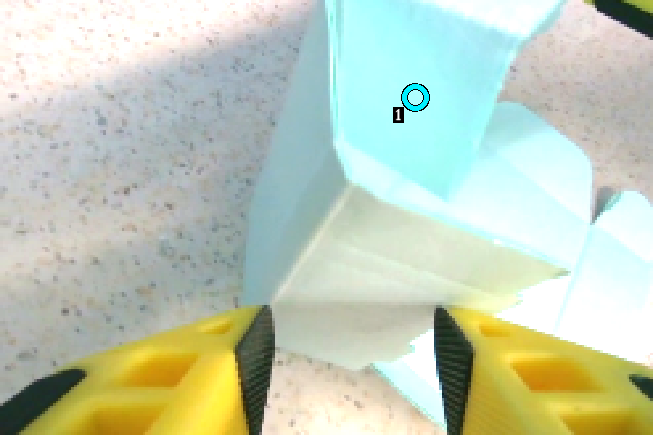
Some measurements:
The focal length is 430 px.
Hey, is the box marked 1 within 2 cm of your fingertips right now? No.
